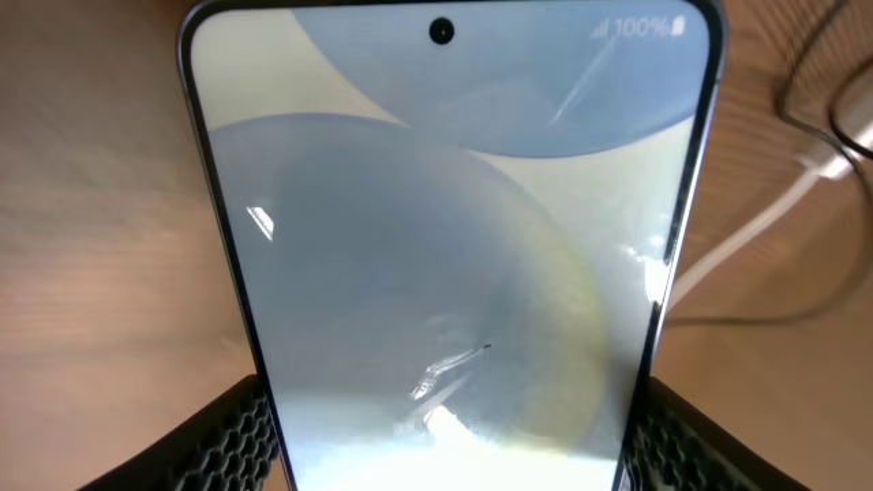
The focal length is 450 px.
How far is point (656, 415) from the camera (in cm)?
8.1
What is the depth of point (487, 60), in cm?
6.2
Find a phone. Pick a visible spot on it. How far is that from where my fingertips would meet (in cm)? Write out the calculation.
Where the fingertips would meet: at (433, 403), depth ≈ 9.5 cm
Phone: at (450, 246), depth ≈ 7.4 cm
Forward = object depth - fingertip depth = 7.4 - 9.5 = -2.1 cm
Right of the fingertips ≈ 0.3 cm
Down from the fingertips ≈ -3.4 cm
Total distance = sqrt(forward^2 + right^2 + down^2) = sqrt((-2.1)^2 + 0.3^2 + (-3.4)^2) = 4.0 cm
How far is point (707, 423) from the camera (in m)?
0.07
